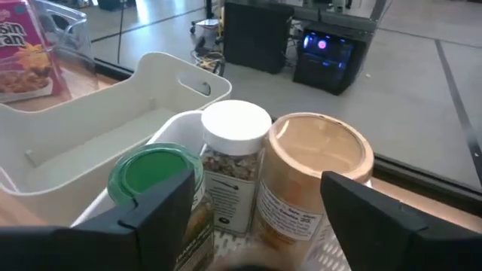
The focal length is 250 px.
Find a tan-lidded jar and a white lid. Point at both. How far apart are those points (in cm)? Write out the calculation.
Tan-lidded jar: at (313, 145), depth ~ 13.6 cm
White lid: at (236, 120), depth ~ 15.5 cm
Difference across the image ~ 4.5 cm
Depth difference = 15.5 - 13.6 = 1.9 cm
Straight-line distance = sqrt(difference across the image**2 + depth difference**2) = sqrt(4.5**2 + 1.9**2) = 4.9 cm
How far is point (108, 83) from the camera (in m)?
0.397
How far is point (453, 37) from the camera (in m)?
3.584
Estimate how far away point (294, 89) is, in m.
2.215
